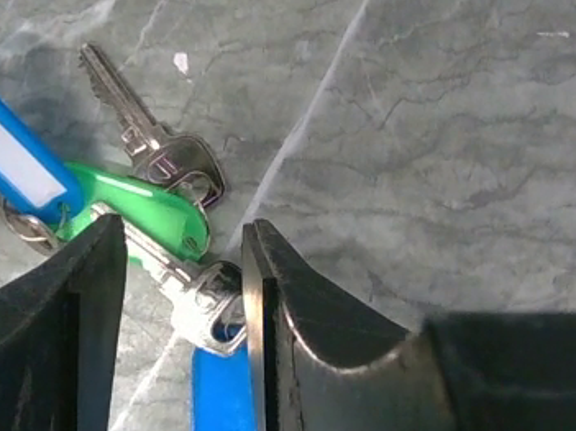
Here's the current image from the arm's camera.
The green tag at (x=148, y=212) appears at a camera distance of 16 cm.
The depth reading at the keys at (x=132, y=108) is 16 cm.
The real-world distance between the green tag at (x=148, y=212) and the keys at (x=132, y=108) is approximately 3 cm.
